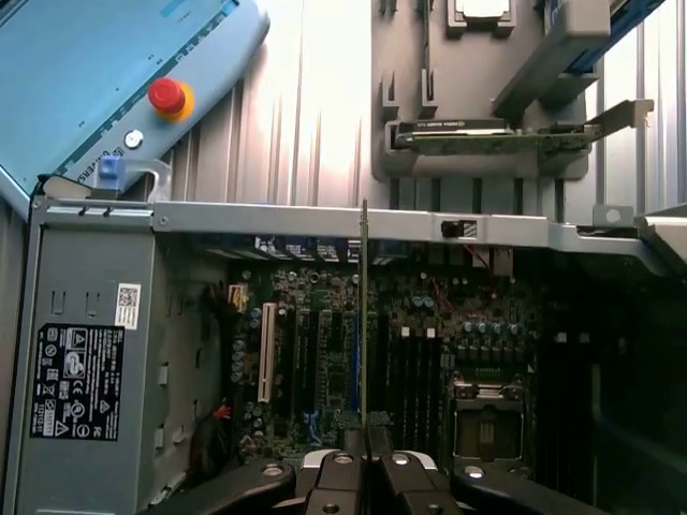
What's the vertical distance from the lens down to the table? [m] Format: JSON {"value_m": 0.394}
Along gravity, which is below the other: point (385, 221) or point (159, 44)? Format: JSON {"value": "point (159, 44)"}
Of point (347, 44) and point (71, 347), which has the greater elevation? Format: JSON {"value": "point (71, 347)"}
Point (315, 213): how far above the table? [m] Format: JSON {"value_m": 0.162}
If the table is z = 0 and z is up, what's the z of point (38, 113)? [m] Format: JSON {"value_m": 0.037}
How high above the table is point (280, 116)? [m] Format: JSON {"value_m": 0.000}
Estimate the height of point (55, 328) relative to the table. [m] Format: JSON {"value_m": 0.164}
